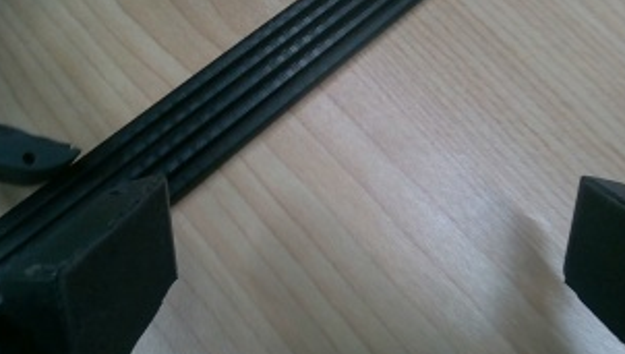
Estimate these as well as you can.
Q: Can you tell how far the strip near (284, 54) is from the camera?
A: 0.131 meters
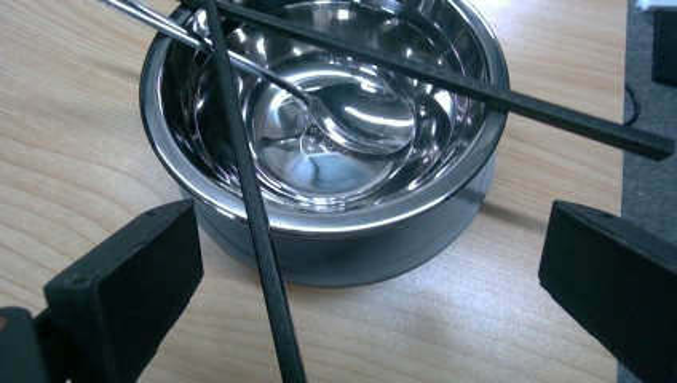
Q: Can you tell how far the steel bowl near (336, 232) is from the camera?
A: 0.106 meters
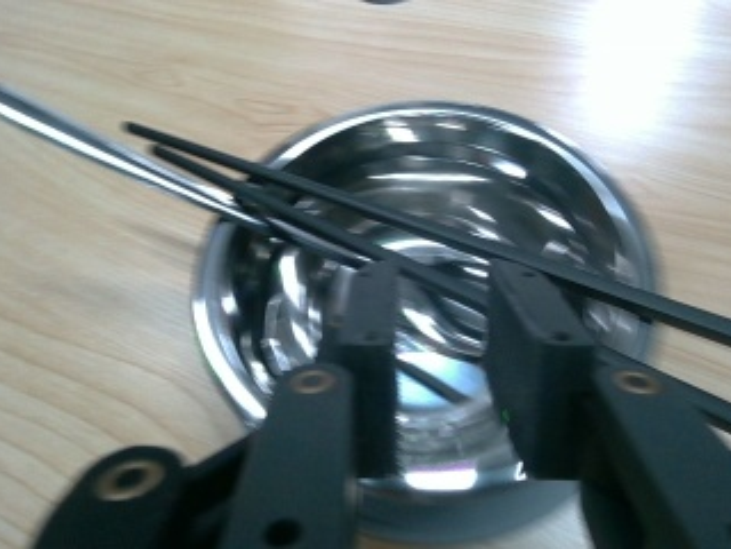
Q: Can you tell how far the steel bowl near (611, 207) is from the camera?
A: 0.151 meters
